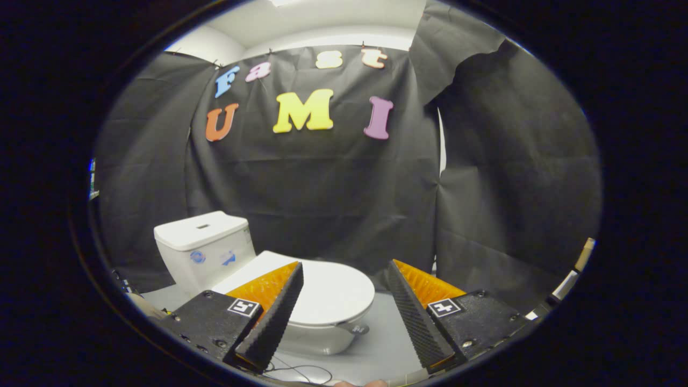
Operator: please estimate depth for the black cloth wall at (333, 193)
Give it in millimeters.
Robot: roughly 1047 millimeters
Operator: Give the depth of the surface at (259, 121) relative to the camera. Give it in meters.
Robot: roughly 0.961 meters
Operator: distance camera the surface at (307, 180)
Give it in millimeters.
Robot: roughly 1035 millimeters
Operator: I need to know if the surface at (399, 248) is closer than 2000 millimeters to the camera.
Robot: yes
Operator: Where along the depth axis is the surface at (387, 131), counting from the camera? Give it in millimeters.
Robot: roughly 981 millimeters
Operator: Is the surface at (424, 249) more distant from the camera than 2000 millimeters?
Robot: no
